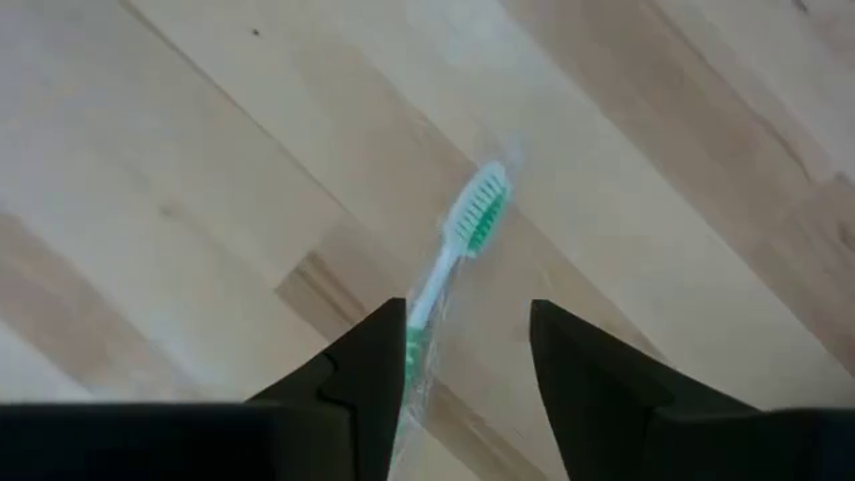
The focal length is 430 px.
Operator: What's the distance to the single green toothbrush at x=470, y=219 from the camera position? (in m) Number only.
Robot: 0.154
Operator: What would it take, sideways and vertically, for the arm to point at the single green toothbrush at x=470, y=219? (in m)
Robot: right by 0.005 / up by 0.009
